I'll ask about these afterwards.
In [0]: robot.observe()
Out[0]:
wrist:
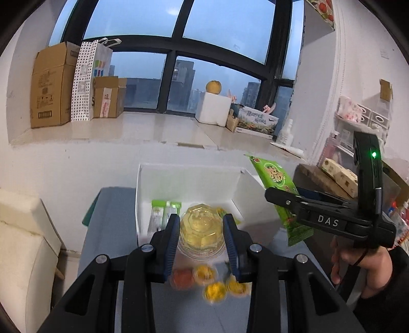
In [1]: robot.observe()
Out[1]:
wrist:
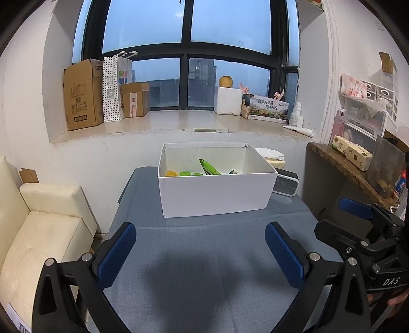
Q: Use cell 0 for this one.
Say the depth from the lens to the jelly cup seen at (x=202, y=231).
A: 4.5in
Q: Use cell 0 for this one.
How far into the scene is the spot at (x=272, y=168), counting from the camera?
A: 8.5in
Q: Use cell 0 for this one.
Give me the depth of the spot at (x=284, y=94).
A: 35.3in
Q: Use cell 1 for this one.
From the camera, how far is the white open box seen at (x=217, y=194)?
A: 14.1in
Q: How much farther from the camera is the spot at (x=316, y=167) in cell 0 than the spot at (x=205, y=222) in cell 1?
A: 13.8in
